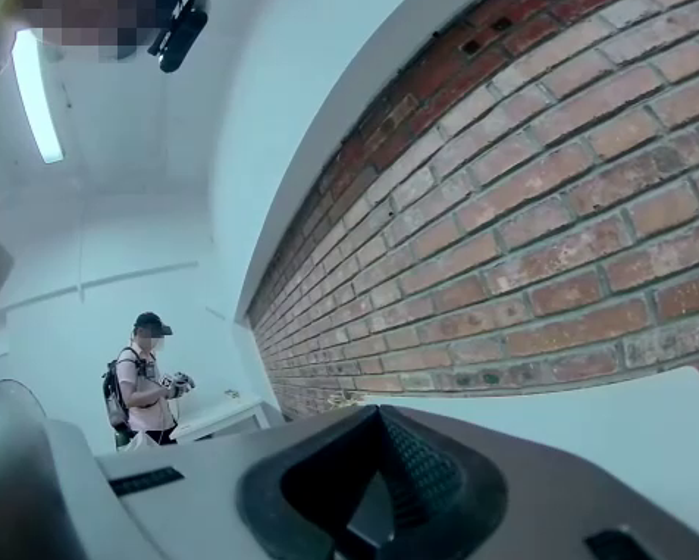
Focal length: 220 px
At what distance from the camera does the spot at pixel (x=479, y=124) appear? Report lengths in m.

0.300 m.

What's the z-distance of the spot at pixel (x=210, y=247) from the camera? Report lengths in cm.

227.4 cm.

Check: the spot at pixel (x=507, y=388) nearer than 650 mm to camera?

Yes.

